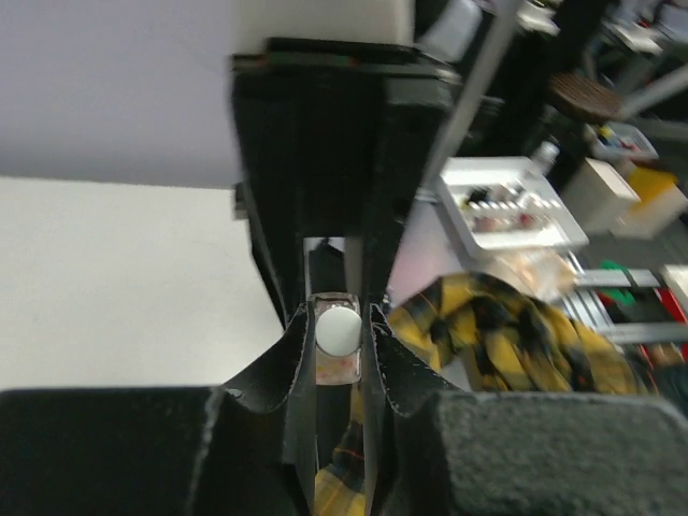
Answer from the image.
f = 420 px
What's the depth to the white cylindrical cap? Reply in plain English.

It's roughly 5.7 inches from the lens.

